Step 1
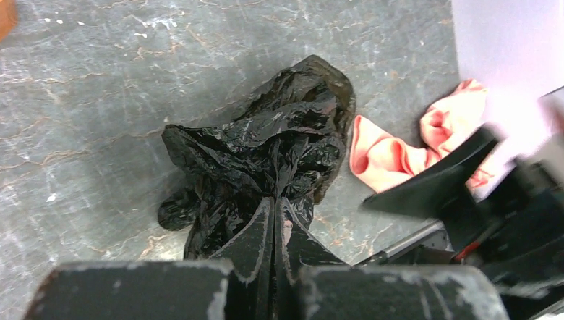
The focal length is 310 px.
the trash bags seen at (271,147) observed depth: 18 cm
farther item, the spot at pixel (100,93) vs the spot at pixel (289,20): the spot at pixel (289,20)
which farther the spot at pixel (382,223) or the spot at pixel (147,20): the spot at pixel (382,223)
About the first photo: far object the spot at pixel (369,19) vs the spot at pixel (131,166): the spot at pixel (369,19)
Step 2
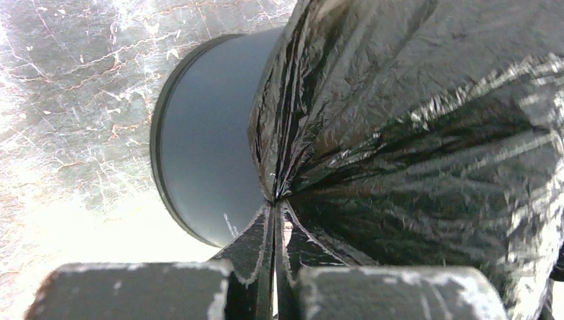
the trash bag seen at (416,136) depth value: 10 cm
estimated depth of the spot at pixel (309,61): 12 cm
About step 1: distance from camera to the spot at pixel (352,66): 44 cm
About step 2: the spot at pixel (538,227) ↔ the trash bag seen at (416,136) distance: 4 cm
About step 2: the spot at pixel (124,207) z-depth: 26 cm
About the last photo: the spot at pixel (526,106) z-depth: 9 cm
